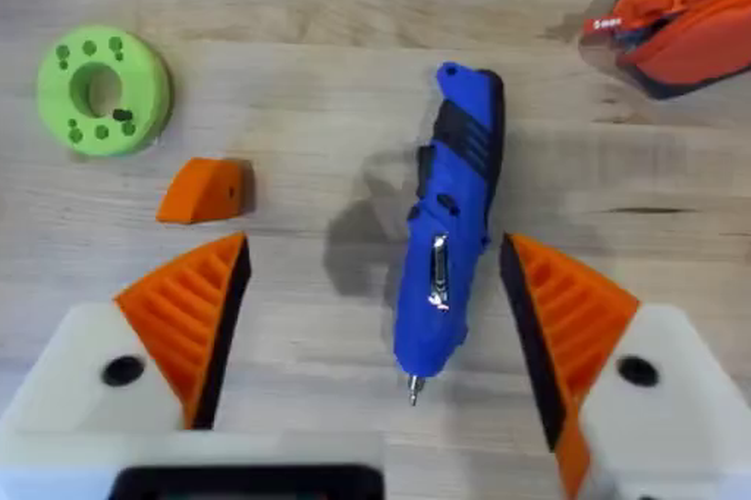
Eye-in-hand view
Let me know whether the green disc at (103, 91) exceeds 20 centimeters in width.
No.
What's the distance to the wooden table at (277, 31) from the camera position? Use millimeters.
377 millimeters.
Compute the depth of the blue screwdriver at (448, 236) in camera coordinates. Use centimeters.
33.7 centimeters.
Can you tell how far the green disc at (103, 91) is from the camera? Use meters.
0.385 meters.
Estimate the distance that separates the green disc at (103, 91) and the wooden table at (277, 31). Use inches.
5.2 inches.
